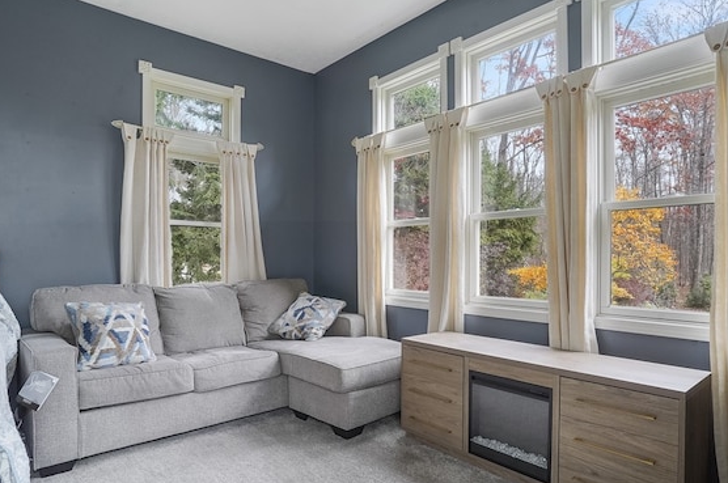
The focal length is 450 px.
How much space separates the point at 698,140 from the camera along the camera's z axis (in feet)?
7.26

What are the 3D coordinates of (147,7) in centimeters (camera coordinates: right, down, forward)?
(-162, -175, 353)

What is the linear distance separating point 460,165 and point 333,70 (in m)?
2.02

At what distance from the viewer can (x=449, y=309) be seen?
3.16 metres

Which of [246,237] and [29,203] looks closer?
[29,203]

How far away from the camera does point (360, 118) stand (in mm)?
4166

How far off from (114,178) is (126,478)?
221cm

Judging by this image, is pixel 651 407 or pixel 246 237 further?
pixel 246 237

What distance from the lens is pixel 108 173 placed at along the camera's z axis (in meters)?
3.57

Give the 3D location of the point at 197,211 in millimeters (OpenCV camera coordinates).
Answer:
(-1455, -260, 4063)

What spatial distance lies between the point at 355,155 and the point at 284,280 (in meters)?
1.32

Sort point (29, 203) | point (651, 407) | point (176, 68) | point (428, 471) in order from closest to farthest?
point (651, 407) → point (428, 471) → point (29, 203) → point (176, 68)

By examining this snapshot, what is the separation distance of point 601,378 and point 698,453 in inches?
18.8

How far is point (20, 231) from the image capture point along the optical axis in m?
3.21

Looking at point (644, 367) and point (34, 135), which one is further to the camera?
point (34, 135)

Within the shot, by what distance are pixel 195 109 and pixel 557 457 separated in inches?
149

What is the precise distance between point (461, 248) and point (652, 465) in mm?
1722

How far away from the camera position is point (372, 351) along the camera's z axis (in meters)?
3.10

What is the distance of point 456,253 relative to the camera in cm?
315

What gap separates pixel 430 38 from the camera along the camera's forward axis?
11.5 ft

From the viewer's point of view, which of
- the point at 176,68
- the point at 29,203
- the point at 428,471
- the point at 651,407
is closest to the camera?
the point at 651,407

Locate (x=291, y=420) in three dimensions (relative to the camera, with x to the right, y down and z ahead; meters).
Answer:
(-0.50, 1.24, 3.14)

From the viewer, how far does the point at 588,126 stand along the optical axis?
244cm
